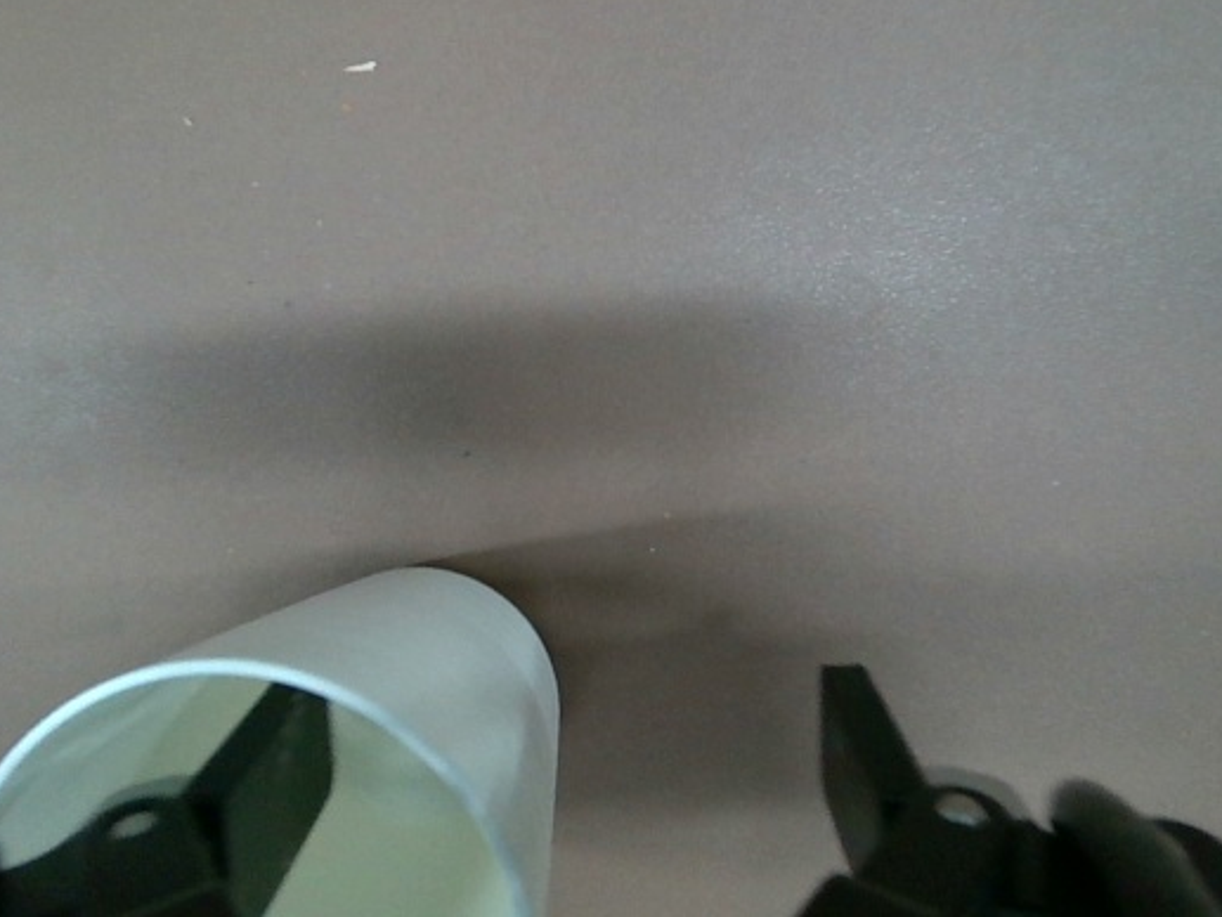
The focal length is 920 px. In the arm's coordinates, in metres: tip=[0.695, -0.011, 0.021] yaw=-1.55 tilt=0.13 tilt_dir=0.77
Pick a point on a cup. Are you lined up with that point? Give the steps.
Cup: pixel (424, 667)
Going straight down, the gripper lands at: (571, 686)
Gap right in the image ≈ -0.015 m
Gap up in the image ≈ 0.017 m
Image right, in the arm's axes = (cos(yaw), sin(yaw)) = (cos(-1.55), sin(-1.55)) = (0.021, -1.000)
Image up, in the arm's axes = (-sin(yaw), cos(yaw)) = (1.000, 0.021)
Move = gap right × image right + gap up × image up = -0.015 × (0.021, -1.000) + 0.017 × (1.000, 0.021) = (0.017, 0.015) m
Target = tip + move = (0.695, -0.011) + (0.017, 0.015) = (0.712, 0.004) m
Length of the move = √(0.017² + 0.015²) = 0.023 m
Lined up (within 0.02 m)? 0.023 ≥ 0.02, so no
